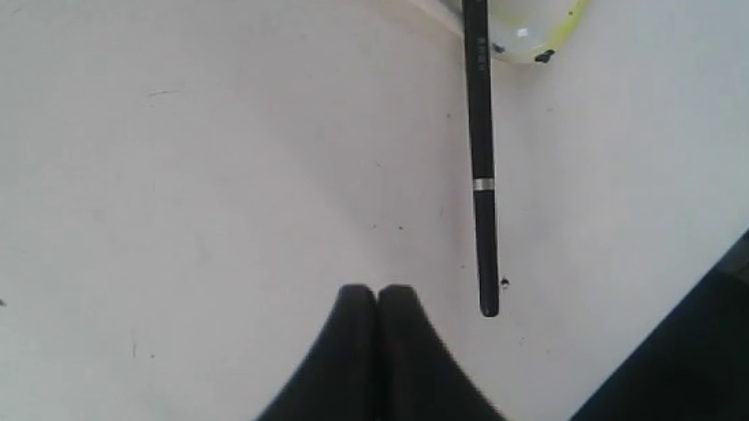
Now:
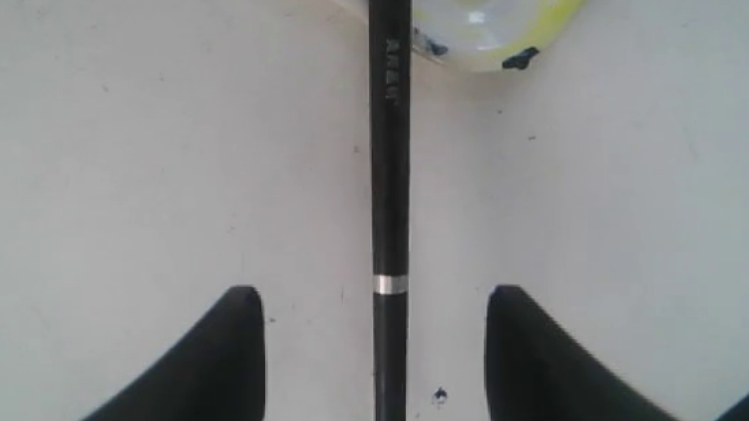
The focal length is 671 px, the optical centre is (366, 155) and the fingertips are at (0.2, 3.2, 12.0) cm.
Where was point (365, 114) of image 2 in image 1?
[460, 86]
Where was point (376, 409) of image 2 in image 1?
[478, 266]
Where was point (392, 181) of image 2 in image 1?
[483, 119]
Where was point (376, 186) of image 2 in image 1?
[473, 124]
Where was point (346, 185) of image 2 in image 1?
[443, 137]
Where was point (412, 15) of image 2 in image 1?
[488, 26]
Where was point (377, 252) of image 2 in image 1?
[474, 165]
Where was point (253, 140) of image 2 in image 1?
[389, 108]
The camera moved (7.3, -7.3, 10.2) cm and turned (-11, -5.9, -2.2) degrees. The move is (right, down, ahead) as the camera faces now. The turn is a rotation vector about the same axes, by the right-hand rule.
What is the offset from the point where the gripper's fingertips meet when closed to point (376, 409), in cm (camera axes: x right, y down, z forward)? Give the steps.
In image 1: (478, 266)
Lens distortion: small
With the camera's turn undone = (478, 266) rotated by (11, 5.9, 2.2) degrees = (547, 143)
Shift in y = 143 - 409 = -266 px
Pixels from centre = 143 - 155 = -12 px
Depth = (focal length * move down - pixels from centre * move ahead) / shift = (671 * (-7.3) - (-12) * 10.2) / (-266) = (-4898.3 - (-122.4)) / (-266) = -4775.9 / (-266) = 18.0 cm
Right of the camera = (x - centre x) * depth / focal length = (376 - 366) * 18.0 / 671 = 0.3 cm
Down from the camera = (y - centre y) * depth / focal length = (409 - 155) * 18.0 / 671 = 6.8 cm
Offset = (right, down, depth) - fingertips = (0.3, 6.8, 18.0) - (0.2, 3.2, 12.0) = (0.1, 3.6, 6.0) cm
Would closing now pinch that exact spot? no
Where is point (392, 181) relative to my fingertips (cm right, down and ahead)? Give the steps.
In image 1: (483, 119)
Lens distortion: small
With the camera's turn undone = (483, 119) rotated by (11, 5.9, 2.2) degrees = (564, -10)
Shift in y = -10 - 181 = -191 px
Pixels from centre = -10 - 155 = -165 px
Depth = (focal length * move down - pixels from centre * move ahead) / shift = (671 * (-7.3) - (-165) * 10.2) / (-191) = (-4898.3 - (-1683)) / (-191) = -3215.3 / (-191) = 16.8 cm
Right of the camera = (x - centre x) * depth / focal length = (392 - 366) * 16.8 / 671 = 0.7 cm
Down from the camera = (y - centre y) * depth / focal length = (181 - 155) * 16.8 / 671 = 0.7 cm
Offset = (right, down, depth) - fingertips = (0.7, 0.7, 16.8) - (0.2, 3.2, 12.0) = (0.5, -2.5, 4.8) cm
Would closing now pinch that exact spot? no
